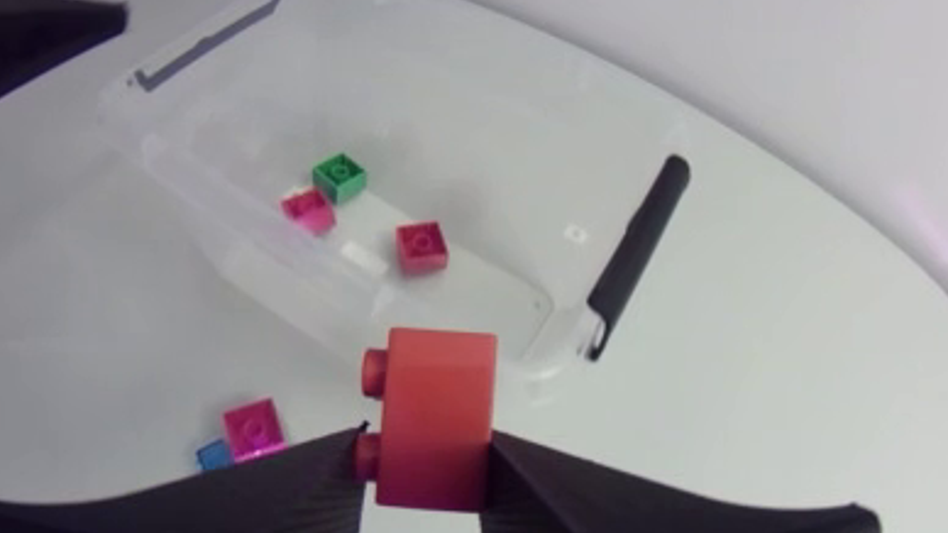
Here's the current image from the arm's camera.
### Measured side to side, is the red brick larger than 3.6cm?
Nope

### How long is the red brick physically?
About 3.4cm

